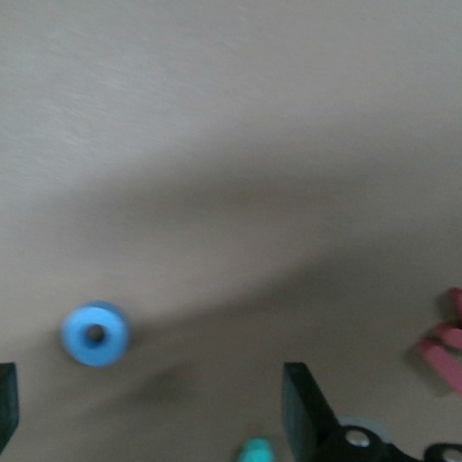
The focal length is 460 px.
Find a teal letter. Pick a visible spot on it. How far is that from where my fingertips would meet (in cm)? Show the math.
Where the fingertips would meet: pixel (151, 372), depth ~ 16.4 cm
Teal letter: pixel (255, 460), depth ~ 19.1 cm
Ahead = object depth - fingertip depth = 19.1 - 16.4 = 2.7 cm
Right of the fingertips ~ 4.2 cm
Down from the fingertips ~ 4.8 cm
Distance = sqrt(ahead**2 + right**2 + down**2) = sqrt(2.7**2 + 4.2**2 + 4.8**2) = 6.9 cm
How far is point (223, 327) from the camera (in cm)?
19.2
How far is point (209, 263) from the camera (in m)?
0.19
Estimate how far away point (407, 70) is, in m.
0.18
